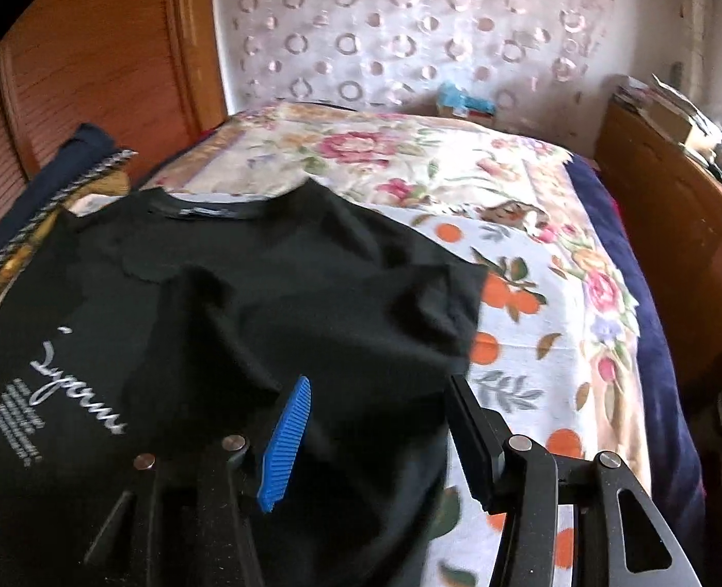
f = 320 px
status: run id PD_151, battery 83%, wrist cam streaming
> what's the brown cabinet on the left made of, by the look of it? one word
wood
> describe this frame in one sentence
A black shirt with white lettering lies on a bed with floral and orange-print covers, with black gripper jaws in the foreground and wooden furniture on both sides.
> What depth would a depth sensor at the camera report for the spot at pixel 327,311? I need it in millimetres.
161 mm
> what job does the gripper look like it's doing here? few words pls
folding a shirt
> depth of the point at 289,52
I need it in millimetres.
1479 mm
> Estimate the camera's range to the orange-print sheet at pixel 524,301. I need it in millimetres.
184 mm
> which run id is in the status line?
PD_151
